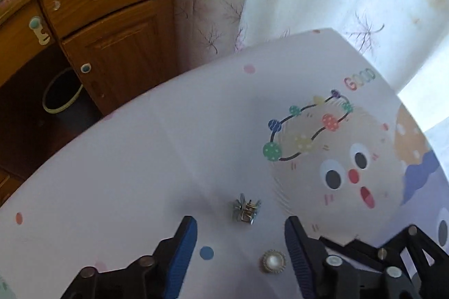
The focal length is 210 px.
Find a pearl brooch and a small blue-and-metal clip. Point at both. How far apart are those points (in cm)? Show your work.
Pearl brooch: pixel (274, 261), depth ~ 16.3 cm
Small blue-and-metal clip: pixel (246, 210), depth ~ 16.9 cm
Offset in the image plane ~ 5.0 cm
Depth offset = 16.9 - 16.3 = 0.6 cm
Total distance = sqrt(offset in the image plane**2 + depth offset**2) = sqrt(5.0**2 + 0.6**2) = 5.0 cm
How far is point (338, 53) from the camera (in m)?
0.269
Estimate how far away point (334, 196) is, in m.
0.191
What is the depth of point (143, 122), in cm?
18.2
